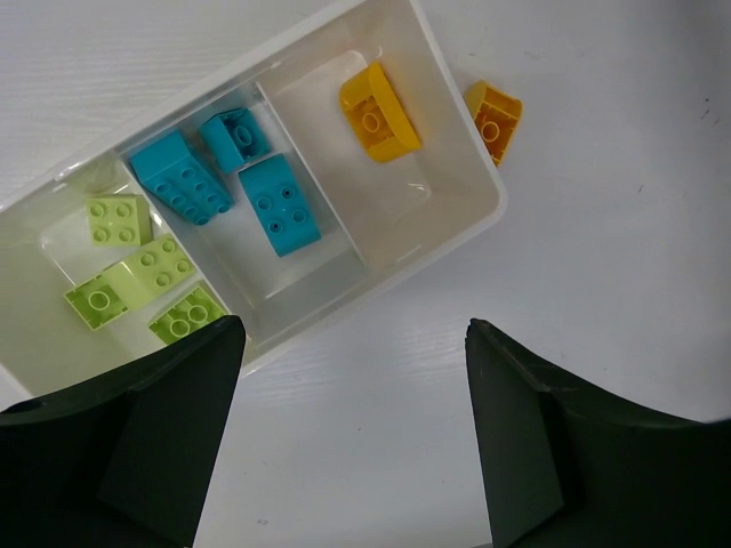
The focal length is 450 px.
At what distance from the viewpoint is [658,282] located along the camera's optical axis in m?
0.410

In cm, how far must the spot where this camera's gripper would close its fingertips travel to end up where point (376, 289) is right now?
11.1

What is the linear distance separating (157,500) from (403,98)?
270 mm

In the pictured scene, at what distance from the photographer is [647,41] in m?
0.350

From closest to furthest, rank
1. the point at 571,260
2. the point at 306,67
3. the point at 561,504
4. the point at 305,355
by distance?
the point at 561,504, the point at 306,67, the point at 305,355, the point at 571,260

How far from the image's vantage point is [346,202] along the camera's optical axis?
33.3 centimetres

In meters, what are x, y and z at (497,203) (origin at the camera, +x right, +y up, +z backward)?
(0.077, 0.043, -0.261)

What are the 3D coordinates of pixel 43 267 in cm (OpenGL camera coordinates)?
(-21.4, 0.7, -29.6)

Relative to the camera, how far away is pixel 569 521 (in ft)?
0.240

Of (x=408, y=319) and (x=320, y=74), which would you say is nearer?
(x=320, y=74)

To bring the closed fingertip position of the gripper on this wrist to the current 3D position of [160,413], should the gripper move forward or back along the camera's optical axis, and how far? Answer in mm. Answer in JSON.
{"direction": "back", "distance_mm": 59}

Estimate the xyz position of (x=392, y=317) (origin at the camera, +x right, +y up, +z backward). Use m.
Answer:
(0.022, -0.032, -0.367)

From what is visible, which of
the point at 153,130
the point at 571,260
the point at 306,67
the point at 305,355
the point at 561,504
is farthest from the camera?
the point at 571,260

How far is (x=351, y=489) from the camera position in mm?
401

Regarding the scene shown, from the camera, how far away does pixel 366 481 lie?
1.320 ft

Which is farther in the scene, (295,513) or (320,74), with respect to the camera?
(295,513)

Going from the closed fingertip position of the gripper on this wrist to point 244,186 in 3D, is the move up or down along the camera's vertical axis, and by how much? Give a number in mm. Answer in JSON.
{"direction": "up", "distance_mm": 74}

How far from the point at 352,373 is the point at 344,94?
0.708ft

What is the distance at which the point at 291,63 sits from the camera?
257mm

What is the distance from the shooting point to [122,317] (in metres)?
0.323

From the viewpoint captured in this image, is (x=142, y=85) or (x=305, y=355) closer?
(x=142, y=85)

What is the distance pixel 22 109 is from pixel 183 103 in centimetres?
14.7

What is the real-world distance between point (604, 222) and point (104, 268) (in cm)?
39.8

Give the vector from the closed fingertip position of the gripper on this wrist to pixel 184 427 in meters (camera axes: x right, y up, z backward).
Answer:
(-0.035, -0.018, 0.047)

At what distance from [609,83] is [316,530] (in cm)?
45.5

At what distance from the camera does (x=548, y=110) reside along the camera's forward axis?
13.74 inches

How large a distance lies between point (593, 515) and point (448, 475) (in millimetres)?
385
